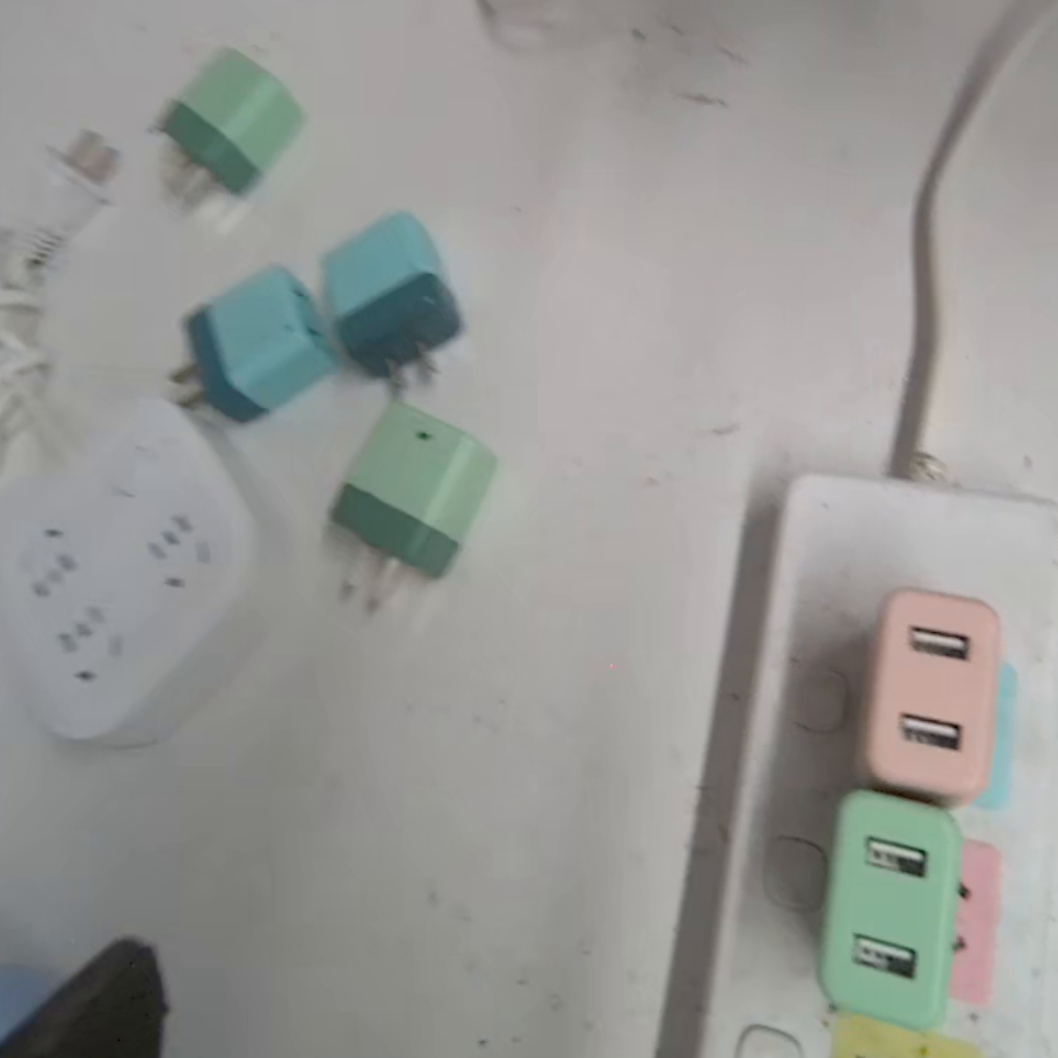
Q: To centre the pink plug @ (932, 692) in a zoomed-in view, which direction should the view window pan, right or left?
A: right
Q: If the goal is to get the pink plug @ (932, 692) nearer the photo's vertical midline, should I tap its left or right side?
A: right
